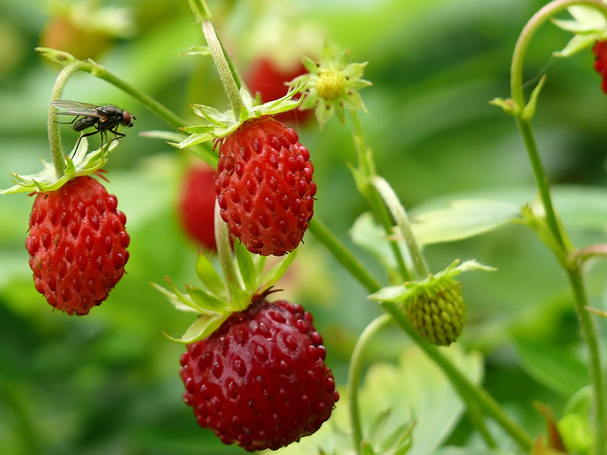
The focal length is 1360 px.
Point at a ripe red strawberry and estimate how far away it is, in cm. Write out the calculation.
Pixel: (261, 377)
Edges: (190, 406), (325, 349)
Apparent size = √((325 − 190)² + (406 − 349)²) = 147 px
Real size ≈ 1.3 cm
Depth = focal length × real size / apparent size = 1360 × 1.3 / 147 = 12.0 cm
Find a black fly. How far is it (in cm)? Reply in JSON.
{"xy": [94, 118], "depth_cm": 12.2}
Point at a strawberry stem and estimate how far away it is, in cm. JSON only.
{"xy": [551, 213], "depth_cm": 12.8}
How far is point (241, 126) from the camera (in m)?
0.11
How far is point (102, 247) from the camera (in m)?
0.12
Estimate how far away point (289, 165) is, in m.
0.11
